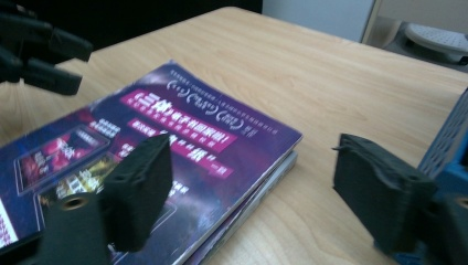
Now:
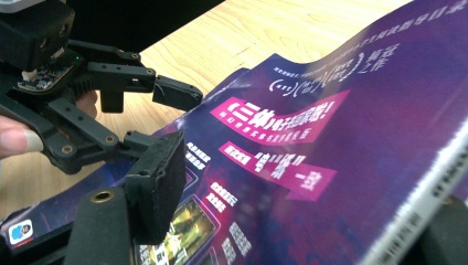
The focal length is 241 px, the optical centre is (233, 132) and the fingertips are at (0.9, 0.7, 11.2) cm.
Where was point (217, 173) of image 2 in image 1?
[128, 138]
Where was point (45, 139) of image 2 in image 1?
out of view
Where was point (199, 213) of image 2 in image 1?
[112, 163]
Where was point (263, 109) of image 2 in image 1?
[162, 99]
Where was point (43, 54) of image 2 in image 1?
out of view
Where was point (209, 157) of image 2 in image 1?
[119, 128]
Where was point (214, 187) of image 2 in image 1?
[125, 146]
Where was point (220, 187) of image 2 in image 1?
[130, 146]
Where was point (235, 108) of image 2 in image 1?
[140, 96]
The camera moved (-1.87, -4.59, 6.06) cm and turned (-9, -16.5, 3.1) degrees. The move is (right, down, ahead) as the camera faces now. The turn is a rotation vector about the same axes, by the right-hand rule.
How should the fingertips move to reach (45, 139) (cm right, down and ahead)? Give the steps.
Match in image 1: out of view, so can't triangulate
Estimated depth ≈ 13.3 cm
Right of the camera = (x - centre x) · depth / focal length = (45 - 233) · 13.3 / 241 = -10.4 cm
Down from the camera = (y - centre y) · depth / focal length = (139 - 132) · 13.3 / 241 = 0.4 cm
From the fingertips = (right, down, depth) - fingertips = (-10.4, 0.4, 13.3) - (0.9, 0.7, 11.2) = (-11.3, -0.3, 2.1) cm
Between the fingers? no
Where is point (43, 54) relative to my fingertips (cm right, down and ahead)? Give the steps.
Match in image 1: out of view, so can't triangulate
Estimated depth ≈ 14.6 cm
Right of the camera = (x - centre x) · depth / focal length = (43 - 233) · 14.6 / 241 = -11.5 cm
Down from the camera = (y - centre y) · depth / focal length = (54 - 132) · 14.6 / 241 = -4.7 cm
From the fingertips = (right, down, depth) - fingertips = (-11.5, -4.7, 14.6) - (0.9, 0.7, 11.2) = (-12.4, -5.4, 3.4) cm
Between the fingers? no
